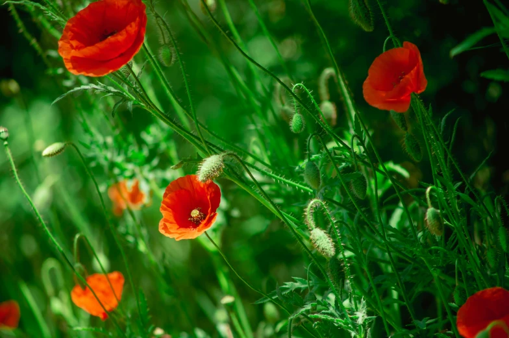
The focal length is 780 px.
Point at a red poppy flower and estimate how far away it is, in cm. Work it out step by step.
Pixel: (395, 78)
Edge pixels: (374, 106), (417, 48)
Apparent size = √((417 - 374)² + (106 - 48)²) = 72 px
True size ≈ 6.1 cm
Depth = focal length × true size / apparent size = 780 × 6.1 / 72 = 66.1 cm
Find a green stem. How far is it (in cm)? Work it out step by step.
Pixel: (110, 226)
Edge pixels: (71, 142), (141, 320)
Apparent size = √((141 - 71)² + (320 - 142)²) = 191 px
True size ≈ 18.2 cm
Depth = focal length × true size / apparent size = 780 × 18.2 / 191 = 74.3 cm
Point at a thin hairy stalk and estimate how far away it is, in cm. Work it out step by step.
Pixel: (364, 217)
Edge pixels: (319, 135), (389, 334)
Apparent size = √((389 - 319)² + (334 - 135)²) = 211 px
True size ≈ 17.0 cm
Depth = focal length × true size / apparent size = 780 × 17.0 / 211 = 62.8 cm
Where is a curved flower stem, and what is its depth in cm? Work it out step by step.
Pixel: (384, 231)
Edge pixels: (358, 135), (412, 319)
Apparent size = √((412 - 358)² + (319 - 135)²) = 192 px
True size ≈ 15.9 cm
Depth = focal length × true size / apparent size = 780 × 15.9 / 192 = 64.6 cm
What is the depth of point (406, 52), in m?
0.653
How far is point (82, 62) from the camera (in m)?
0.637
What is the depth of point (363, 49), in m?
0.986
